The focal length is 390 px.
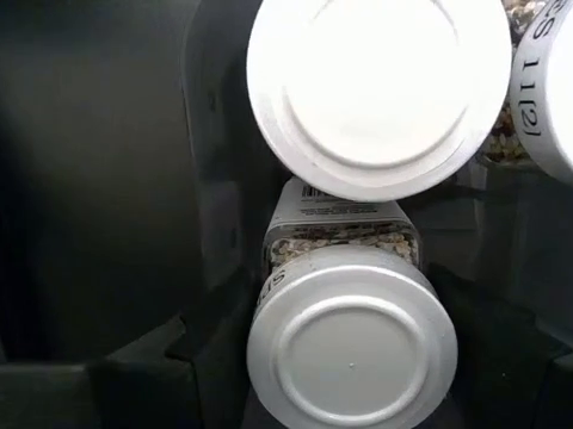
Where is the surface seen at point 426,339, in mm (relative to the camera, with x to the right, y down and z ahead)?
(28, 25, 77)

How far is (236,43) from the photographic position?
0.17 m

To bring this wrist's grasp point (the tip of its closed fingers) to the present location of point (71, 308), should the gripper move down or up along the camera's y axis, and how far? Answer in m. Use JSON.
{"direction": "down", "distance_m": 0.033}

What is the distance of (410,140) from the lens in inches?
2.67

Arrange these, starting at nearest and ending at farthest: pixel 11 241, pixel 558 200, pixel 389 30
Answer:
1. pixel 389 30
2. pixel 558 200
3. pixel 11 241

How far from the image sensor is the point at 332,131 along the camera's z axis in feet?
0.22

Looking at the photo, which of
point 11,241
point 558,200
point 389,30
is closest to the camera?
point 389,30

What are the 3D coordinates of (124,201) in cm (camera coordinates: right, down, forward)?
(-8.2, -0.6, 20.1)

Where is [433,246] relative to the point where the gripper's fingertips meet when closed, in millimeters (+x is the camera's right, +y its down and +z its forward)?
(60, -4, 86)

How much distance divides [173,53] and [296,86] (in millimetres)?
132

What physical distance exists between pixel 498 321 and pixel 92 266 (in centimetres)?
20.4

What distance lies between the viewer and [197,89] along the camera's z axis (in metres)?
0.18

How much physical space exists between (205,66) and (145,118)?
0.04m

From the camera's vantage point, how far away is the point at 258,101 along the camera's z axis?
0.07 meters

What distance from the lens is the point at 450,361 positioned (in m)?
0.08

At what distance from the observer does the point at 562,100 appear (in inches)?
2.62

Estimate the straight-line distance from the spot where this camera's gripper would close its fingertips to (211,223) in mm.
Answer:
106

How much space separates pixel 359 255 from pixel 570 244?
6.57 inches

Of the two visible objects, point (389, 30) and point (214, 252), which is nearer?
point (389, 30)

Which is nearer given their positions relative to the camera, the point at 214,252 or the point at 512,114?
the point at 512,114

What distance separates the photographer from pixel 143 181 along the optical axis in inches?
7.74

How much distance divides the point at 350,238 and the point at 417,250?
17 millimetres

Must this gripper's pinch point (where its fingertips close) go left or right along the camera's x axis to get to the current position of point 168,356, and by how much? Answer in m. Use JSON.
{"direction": "left", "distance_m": 0.033}

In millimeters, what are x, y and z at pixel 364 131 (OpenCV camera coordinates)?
(14, -15, 68)

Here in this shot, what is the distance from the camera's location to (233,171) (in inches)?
7.47

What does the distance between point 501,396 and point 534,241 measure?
15.0 centimetres

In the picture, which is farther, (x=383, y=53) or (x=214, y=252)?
(x=214, y=252)
